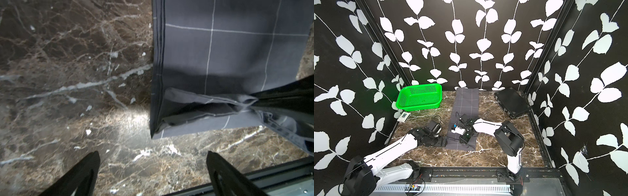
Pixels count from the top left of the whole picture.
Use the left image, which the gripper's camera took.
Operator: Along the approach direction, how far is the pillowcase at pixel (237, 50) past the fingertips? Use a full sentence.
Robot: The gripper's remaining advance to be level with the pillowcase at pixel (237, 50) is 3.6 inches.
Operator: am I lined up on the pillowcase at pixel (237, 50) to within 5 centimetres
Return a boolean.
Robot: false
